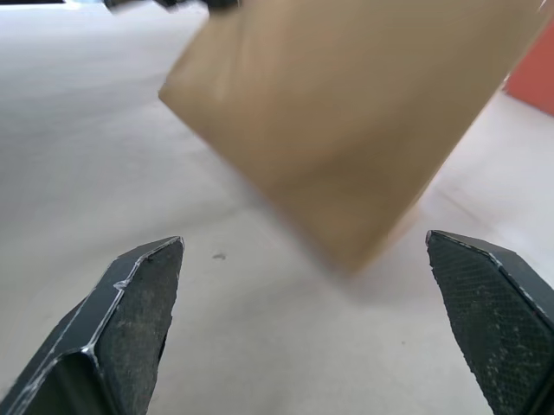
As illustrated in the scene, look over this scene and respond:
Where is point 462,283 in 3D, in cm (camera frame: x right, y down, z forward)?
(4.7, 1.9, 8.4)

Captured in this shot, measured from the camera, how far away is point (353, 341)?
0.166m

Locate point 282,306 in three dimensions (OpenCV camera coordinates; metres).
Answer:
(0.005, 0.052, 0.180)

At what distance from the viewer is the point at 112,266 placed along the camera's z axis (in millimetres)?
76

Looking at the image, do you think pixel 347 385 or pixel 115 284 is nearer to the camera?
pixel 115 284

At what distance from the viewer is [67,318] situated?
61 mm

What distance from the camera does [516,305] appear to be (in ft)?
0.213

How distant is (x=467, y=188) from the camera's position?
0.934 feet

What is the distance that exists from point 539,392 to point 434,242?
0.044 m

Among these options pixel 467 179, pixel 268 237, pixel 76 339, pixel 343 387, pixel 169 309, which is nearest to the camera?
pixel 76 339

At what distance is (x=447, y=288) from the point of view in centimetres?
9.2

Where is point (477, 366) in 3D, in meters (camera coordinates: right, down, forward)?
(0.047, 0.037, 0.078)

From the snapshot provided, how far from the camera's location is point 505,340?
0.068 meters

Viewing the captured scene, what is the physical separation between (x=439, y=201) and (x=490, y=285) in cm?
21.6

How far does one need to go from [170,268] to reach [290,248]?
123 mm

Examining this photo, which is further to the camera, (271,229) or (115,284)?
(271,229)

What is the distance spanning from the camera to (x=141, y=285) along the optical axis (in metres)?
0.073

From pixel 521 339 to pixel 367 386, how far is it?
103 millimetres

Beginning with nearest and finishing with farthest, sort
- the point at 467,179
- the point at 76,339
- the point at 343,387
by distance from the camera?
the point at 76,339
the point at 343,387
the point at 467,179

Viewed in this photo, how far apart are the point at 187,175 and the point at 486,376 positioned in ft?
0.711

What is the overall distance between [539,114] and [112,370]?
489 millimetres

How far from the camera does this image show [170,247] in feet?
0.305

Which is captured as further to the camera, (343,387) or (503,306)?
(343,387)
